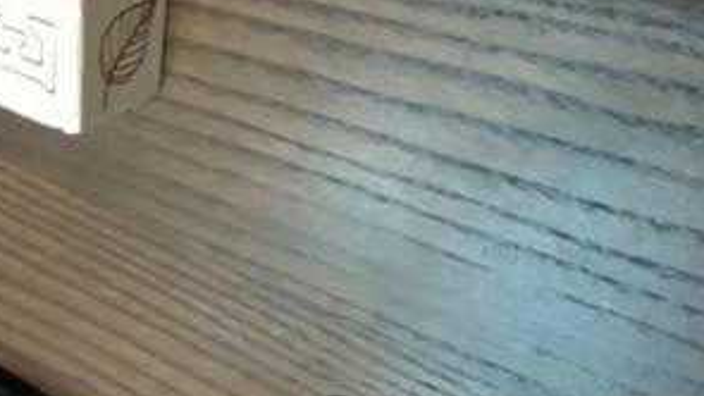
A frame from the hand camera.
Question: Give the depth of point [457, 270] relative to the camera. I need it in inches. Just the number.
Answer: 6.7

Question: Checking: how far is point [177, 375] from my camera right now in inches? Just the number.
Answer: 8.9

Question: Tell me the distance from the camera to point [242, 199]. I need it in inches. Just the number.
Answer: 7.4

Question: Which would the camera see as farther away: point [230, 368] or point [340, 56]?
Answer: point [230, 368]

Question: What is the depth value of point [693, 94] in inches? Just the number.
Answer: 5.3

